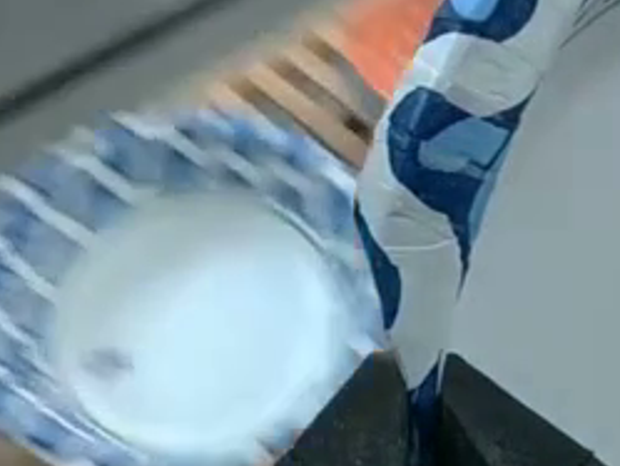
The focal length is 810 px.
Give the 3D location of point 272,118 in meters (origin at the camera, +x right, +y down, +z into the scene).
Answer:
(-0.020, -0.063, 0.451)

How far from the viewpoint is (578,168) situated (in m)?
0.139

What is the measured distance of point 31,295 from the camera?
33.2 cm

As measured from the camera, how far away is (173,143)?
375 millimetres

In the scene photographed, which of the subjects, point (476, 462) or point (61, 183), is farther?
point (61, 183)

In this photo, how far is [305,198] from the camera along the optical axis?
37.3 cm

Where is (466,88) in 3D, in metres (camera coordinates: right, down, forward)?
(0.017, -0.016, 0.089)

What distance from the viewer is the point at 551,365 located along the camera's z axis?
0.463 ft

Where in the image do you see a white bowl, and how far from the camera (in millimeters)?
[160,330], 351 millimeters

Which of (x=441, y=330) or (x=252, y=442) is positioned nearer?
(x=441, y=330)

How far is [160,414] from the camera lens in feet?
1.070

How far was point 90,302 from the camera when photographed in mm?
346

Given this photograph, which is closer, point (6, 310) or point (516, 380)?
point (516, 380)

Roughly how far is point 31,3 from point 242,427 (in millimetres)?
1794

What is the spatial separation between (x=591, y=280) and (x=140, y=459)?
0.215m

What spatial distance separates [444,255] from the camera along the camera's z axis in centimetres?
9.2

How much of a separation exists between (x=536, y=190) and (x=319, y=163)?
236mm

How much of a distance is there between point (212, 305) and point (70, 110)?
1442mm
